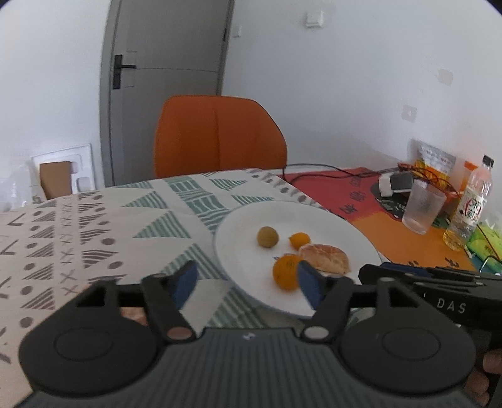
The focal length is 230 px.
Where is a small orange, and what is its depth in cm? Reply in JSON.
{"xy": [285, 266], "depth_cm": 23.5}
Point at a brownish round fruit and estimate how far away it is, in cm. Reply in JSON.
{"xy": [267, 237], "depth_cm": 29.4}
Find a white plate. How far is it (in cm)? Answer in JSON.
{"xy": [248, 264], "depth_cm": 26.5}
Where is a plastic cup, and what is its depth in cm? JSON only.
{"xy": [426, 200], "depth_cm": 37.9}
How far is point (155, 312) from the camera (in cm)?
6.8
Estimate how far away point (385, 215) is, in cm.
46.5
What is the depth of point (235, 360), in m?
0.049
